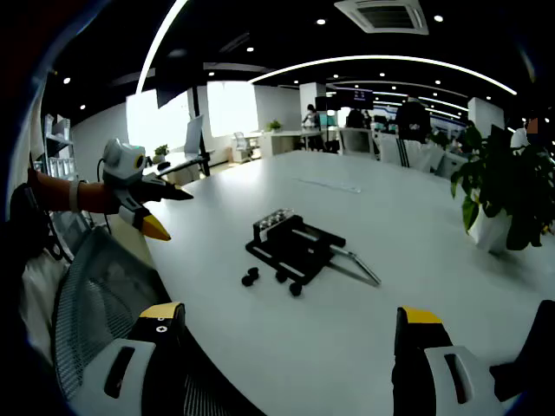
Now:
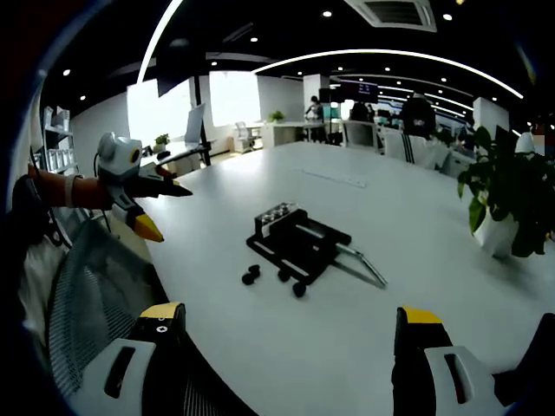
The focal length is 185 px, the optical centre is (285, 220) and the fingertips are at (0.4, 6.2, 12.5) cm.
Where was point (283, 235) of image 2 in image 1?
[279, 239]
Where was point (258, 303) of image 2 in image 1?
[258, 304]
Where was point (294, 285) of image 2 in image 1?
[291, 285]
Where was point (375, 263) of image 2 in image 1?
[369, 262]
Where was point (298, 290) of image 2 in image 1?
[295, 290]
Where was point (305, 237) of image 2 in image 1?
[301, 241]
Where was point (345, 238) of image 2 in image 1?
[340, 241]
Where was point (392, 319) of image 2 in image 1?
[391, 319]
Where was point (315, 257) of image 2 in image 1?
[310, 259]
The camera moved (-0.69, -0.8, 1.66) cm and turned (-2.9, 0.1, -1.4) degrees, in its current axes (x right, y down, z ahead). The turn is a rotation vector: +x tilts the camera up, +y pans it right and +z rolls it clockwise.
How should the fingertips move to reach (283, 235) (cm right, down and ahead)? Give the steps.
Match in image 1: (279, 239)
Lens distortion: small
With the camera's turn undone = (279, 239) rotated by (2.9, -0.1, 1.4) degrees = (278, 229)
Shift in y = 229 - 235 = -6 px, too small to triangulate
Depth ~ 31.5 cm
Right of the camera ~ -0.5 cm
Down from the camera ~ 2.5 cm
From the fingertips = (right, down, depth) - fingertips = (-0.5, 2.5, 31.5) - (0.4, 6.2, 12.5) = (-0.9, -3.7, 19.0) cm
Between the fingers? no
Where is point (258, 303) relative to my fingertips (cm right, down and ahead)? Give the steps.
Match in image 1: (258, 304)
Lens distortion: small
With the camera's turn undone = (258, 304) rotated by (2.9, -0.1, 1.4) degrees = (256, 292)
Shift in y = 292 - 303 = -11 px
Pixels from centre = 292 - 220 = 72 px
Depth = (focal length * move down - pixels from centre * move ahead) / shift = (185 * (-0.8) - 72 * 1.66) / (-11) = (-148 - 119.52) / (-11) = -267.52 / (-11) = 24.3 cm
Right of the camera ~ -3.9 cm
Down from the camera ~ 11.9 cm
From the fingertips = (right, down, depth) - fingertips = (-3.9, 11.9, 24.3) - (0.4, 6.2, 12.5) = (-4.3, 5.7, 11.8) cm
Between the fingers? no
